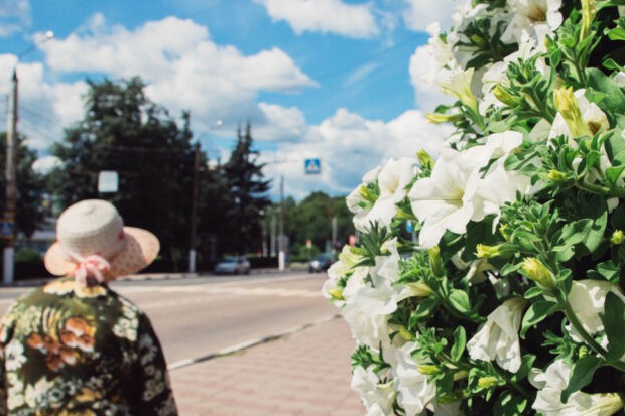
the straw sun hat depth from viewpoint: 2.6 metres.
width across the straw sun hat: 0.3 metres.
